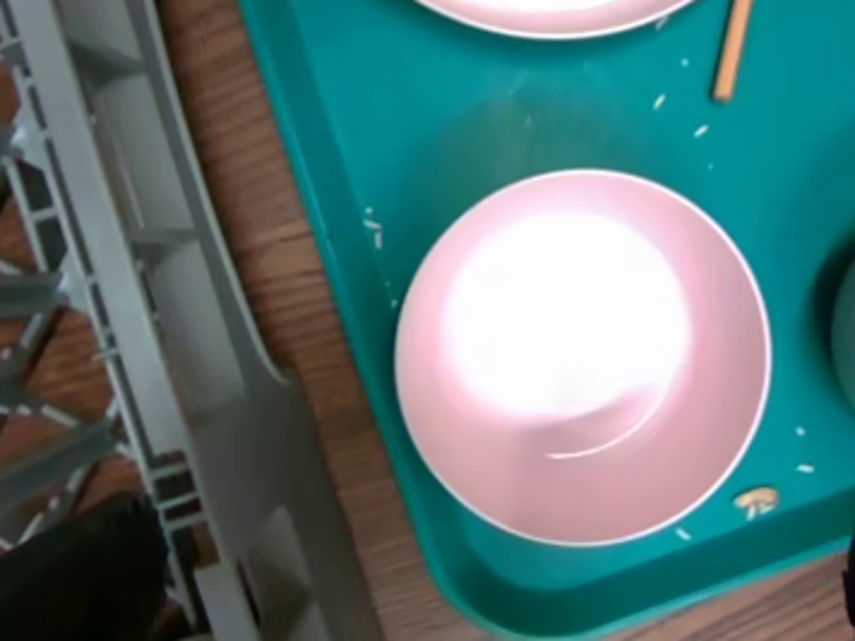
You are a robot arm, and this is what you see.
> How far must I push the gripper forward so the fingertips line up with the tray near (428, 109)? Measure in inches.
8.4
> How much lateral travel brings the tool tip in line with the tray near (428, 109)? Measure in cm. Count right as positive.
-2.9
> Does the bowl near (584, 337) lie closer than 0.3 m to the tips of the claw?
yes
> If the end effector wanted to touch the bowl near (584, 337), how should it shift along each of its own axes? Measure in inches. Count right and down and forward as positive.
(1.1, 3.2, 7.0)
